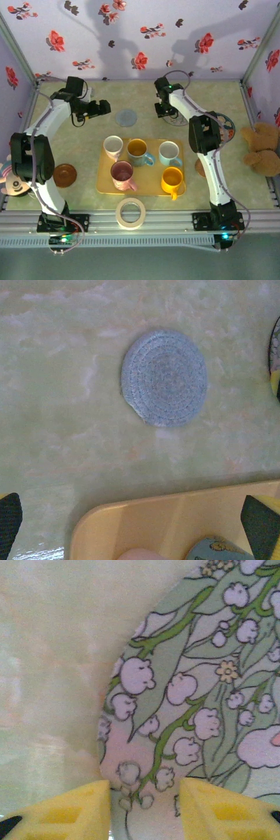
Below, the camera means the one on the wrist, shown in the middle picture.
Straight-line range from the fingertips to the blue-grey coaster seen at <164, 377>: 171 mm.
